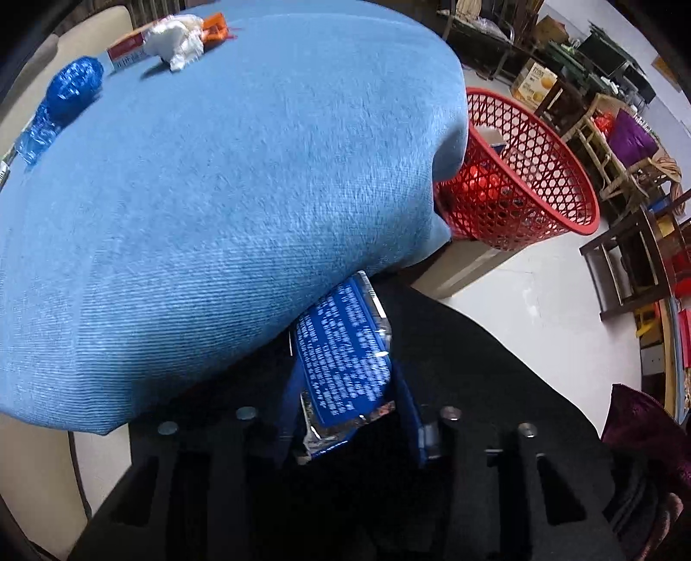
* **which nearer the spot at pixel x=489, y=253 or the spot at pixel x=333, y=364:** the spot at pixel x=333, y=364
* **the cardboard box at pixel x=468, y=266 distance to camera:** 44.7 centimetres
* **Euclidean the cardboard box at pixel x=468, y=266–the pale tiled floor at pixel x=549, y=311:** 67.1 centimetres
* **the pale tiled floor at pixel x=549, y=311 camera depth:** 79.9 centimetres
* **range to the spot at pixel x=185, y=276:** 7.5 centimetres
* **the spot at pixel x=246, y=311 or the spot at pixel x=514, y=136 nearer camera:** the spot at pixel x=246, y=311
